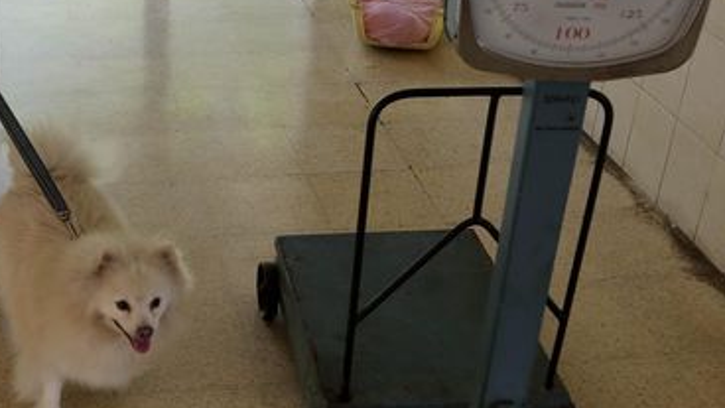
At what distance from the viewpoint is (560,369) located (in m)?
2.48

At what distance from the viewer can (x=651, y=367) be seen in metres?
2.51

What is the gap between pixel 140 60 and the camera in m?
3.88

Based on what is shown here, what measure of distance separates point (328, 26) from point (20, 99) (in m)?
1.38

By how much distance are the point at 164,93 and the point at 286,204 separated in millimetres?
863

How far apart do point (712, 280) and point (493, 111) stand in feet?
3.63

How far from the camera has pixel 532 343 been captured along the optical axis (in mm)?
1740

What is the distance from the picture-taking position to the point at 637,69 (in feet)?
5.06

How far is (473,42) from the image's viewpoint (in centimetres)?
145

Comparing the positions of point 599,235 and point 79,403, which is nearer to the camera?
point 79,403

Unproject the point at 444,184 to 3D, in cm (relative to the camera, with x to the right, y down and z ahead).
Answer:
(25, -6, 322)

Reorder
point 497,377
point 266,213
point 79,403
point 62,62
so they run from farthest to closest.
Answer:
1. point 62,62
2. point 266,213
3. point 79,403
4. point 497,377

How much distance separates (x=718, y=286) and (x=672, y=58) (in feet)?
4.70

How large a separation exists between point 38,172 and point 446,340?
93cm

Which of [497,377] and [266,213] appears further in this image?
[266,213]

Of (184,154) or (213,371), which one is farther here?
(184,154)

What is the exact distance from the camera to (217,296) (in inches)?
103

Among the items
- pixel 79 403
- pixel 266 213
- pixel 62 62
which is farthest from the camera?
pixel 62 62

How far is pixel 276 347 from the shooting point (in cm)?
248

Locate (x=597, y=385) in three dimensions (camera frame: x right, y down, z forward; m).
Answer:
(0.53, 0.41, 2.44)

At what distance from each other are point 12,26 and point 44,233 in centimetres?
226

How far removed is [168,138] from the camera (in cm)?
333

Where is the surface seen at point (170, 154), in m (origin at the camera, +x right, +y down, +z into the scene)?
(-0.61, -0.16, 3.23)
